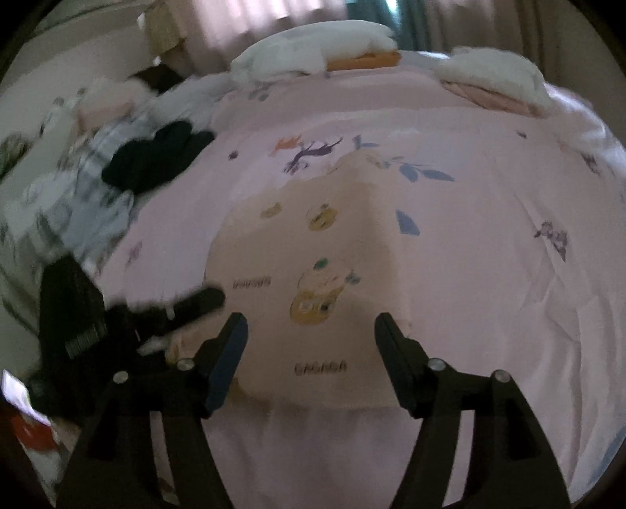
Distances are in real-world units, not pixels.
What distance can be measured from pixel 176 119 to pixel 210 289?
0.877 metres

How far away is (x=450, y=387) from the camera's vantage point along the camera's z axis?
0.061 meters

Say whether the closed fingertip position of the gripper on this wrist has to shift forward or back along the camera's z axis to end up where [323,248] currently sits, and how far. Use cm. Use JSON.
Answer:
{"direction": "forward", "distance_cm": 5.4}

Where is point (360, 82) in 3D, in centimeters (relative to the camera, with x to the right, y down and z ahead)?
(12.3, -43.8, 49.3)

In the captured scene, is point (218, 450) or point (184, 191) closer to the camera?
point (218, 450)

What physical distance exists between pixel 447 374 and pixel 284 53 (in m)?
0.766

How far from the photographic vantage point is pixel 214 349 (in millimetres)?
82

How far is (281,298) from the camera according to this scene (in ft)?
0.561

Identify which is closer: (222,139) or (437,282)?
(437,282)

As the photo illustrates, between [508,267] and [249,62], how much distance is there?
0.809 meters

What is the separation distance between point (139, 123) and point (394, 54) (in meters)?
0.949

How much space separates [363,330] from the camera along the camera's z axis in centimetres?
13.7

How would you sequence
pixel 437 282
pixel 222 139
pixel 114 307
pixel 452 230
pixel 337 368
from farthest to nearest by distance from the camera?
1. pixel 222 139
2. pixel 452 230
3. pixel 437 282
4. pixel 337 368
5. pixel 114 307

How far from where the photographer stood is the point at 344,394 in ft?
0.393

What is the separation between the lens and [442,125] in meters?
0.355

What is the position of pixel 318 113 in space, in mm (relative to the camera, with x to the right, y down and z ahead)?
(14, -341, 515)

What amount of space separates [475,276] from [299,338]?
156 mm

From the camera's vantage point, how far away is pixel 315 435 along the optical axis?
0.426ft

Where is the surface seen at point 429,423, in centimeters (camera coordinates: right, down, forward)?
(3.2, 4.7, 4.9)

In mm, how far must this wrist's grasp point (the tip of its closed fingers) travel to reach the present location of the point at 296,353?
32

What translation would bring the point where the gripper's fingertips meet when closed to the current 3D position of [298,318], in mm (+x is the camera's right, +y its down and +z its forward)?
(-11, 6, 28)

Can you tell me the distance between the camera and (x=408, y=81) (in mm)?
441

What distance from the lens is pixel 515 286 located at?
156mm

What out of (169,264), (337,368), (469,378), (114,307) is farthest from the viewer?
(169,264)

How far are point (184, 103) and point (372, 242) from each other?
0.963 m

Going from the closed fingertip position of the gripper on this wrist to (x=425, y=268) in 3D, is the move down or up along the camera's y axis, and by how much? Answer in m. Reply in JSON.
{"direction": "up", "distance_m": 0.025}
